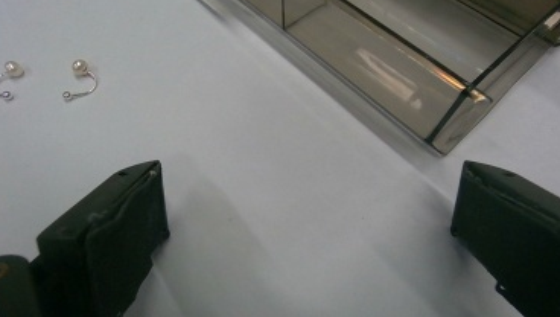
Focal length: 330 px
Prompt: does the camera sit more than 20 centimeters from the white counter at (279, 227)
(yes/no)
Response: no

Prompt: How far is it from the spot at (163, 95) over to the white counter at (279, 227)?
Response: approx 6.6 centimeters

Prompt: delta depth the spot at (44, 61) vs the spot at (225, 230)?
Response: It's 3.1 centimeters deeper.

Prompt: Figure out the depth difference between the spot at (81, 23) and the closer spot at (134, 221)
Response: That's about 7.1 centimeters.

Prompt: Need depth of the spot at (175, 270) from the camera.
Response: It's 9.5 centimeters away.

Prompt: The spot at (448, 112) or the spot at (163, 95): which one is nearer the camera?
Response: Should be the spot at (448, 112).

Prompt: Measure the spot at (134, 221) to the spot at (81, 23), straight line.
Response: It's about 11.4 centimeters.

